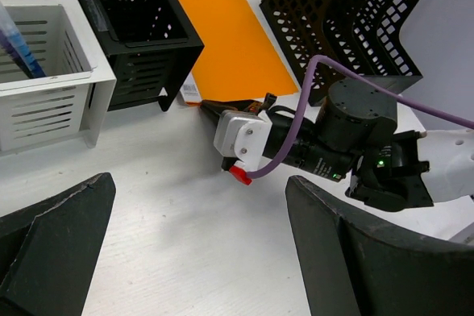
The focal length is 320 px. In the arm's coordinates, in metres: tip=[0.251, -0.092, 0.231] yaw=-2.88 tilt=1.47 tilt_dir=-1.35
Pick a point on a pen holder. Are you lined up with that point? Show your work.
Pen holder: pixel (150, 42)
Going straight down, the gripper lands at: (113, 270)
Offset right in the picture: about -0.022 m, after correcting for the viewing angle (in raw pixels, the point is right of the landing spot)
Offset up in the picture: about 0.181 m
Picture right, in the arm's axes = (cos(yaw), sin(yaw)) = (cos(-2.88), sin(-2.88)) = (-0.966, -0.259)
Picture up, in the arm's axes = (-sin(yaw), cos(yaw)) = (0.259, -0.966)
Move = offset right * picture right + offset up * picture up = -0.022 * (-0.966, -0.259) + 0.181 * (0.259, -0.966) = (0.068, -0.169) m
Target = tip + move = (0.251, -0.092) + (0.068, -0.169) = (0.319, -0.261) m
Distance to move = sqrt(0.068^2 + (-0.169)^2) = 0.182 m
Lined up (within 0.02 m)? 0.182 >= 0.02, so no
